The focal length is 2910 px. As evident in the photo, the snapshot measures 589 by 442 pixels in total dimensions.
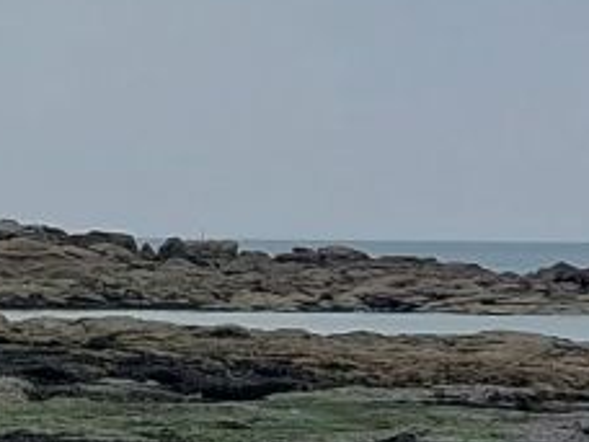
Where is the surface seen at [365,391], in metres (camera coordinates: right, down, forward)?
(0.46, 1.19, 21.13)

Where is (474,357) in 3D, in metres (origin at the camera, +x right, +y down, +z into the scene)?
(1.44, 1.16, 25.78)

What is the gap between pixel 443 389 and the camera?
21.8m

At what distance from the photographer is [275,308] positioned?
150 ft

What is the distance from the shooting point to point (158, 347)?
2639 centimetres

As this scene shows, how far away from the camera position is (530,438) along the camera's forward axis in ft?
56.8

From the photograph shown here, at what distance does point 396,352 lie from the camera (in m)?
26.6

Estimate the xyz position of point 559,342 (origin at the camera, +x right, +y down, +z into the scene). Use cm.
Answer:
(243, 118, 2961)

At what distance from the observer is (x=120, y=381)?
21.2m

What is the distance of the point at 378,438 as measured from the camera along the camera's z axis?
17083 millimetres

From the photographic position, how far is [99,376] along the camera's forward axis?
71.3 feet

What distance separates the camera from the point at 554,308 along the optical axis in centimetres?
5240
